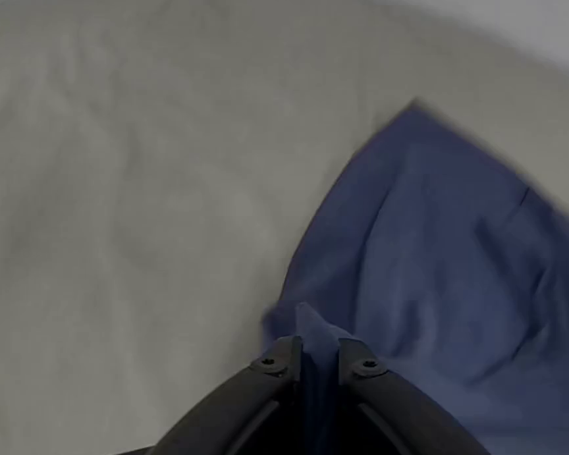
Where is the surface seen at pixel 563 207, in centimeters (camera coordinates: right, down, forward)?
(33.0, -1.4, 36.4)

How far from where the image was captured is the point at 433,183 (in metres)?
0.349

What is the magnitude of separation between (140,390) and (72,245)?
12.2cm

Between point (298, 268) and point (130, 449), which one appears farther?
point (298, 268)

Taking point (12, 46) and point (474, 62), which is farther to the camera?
point (474, 62)

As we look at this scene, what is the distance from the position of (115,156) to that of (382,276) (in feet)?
0.834

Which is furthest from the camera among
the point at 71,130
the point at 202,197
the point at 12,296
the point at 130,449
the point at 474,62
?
the point at 474,62

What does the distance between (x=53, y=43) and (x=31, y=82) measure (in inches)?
4.47

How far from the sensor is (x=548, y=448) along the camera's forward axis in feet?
0.636

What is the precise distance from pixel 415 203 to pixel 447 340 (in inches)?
5.22

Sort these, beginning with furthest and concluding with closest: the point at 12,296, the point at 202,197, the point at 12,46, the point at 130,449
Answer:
the point at 12,46 → the point at 202,197 → the point at 12,296 → the point at 130,449

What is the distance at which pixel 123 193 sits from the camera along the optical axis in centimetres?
29.6

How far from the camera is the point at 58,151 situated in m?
0.315

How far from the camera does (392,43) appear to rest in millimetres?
603

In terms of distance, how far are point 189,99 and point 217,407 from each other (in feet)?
1.220

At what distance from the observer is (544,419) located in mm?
212

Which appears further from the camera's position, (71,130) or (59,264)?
(71,130)

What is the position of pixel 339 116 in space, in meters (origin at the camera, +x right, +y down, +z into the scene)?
(0.062, -0.125, 0.408)

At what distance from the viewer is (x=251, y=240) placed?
28.6 cm

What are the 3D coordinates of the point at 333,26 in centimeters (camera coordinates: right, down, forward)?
(8.4, -36.3, 60.7)

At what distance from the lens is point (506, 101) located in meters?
0.528

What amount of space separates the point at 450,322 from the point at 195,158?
0.839ft

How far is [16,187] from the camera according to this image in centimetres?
28.2
